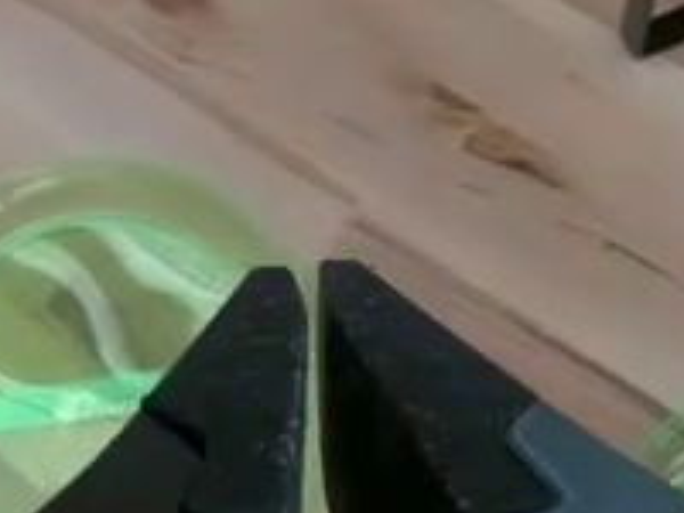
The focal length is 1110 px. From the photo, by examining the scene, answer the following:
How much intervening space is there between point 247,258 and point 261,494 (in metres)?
0.289

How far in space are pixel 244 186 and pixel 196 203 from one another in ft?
0.054

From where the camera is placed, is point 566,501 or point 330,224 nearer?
point 566,501

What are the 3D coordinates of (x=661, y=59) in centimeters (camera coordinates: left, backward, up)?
(-9.6, -34.9, 6.1)

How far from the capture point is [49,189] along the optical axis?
366mm

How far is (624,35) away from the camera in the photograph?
1.153 ft

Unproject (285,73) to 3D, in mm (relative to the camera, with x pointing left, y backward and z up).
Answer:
(19, -364, 61)

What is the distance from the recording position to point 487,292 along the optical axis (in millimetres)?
341

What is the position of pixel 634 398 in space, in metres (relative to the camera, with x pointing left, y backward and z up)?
(-0.080, -0.330, -0.038)

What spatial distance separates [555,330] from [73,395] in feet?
0.486

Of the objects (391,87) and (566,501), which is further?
(391,87)

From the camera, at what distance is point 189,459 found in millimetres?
68

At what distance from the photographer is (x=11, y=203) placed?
0.367 m

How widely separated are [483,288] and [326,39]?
0.096 metres

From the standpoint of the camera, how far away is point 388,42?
361 millimetres

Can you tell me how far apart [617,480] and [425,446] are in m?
0.011

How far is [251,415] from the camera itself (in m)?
0.074

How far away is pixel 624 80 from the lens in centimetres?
34.9

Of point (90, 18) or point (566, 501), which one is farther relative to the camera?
point (90, 18)

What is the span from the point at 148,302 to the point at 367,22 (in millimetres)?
116

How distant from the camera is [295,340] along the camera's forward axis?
87mm
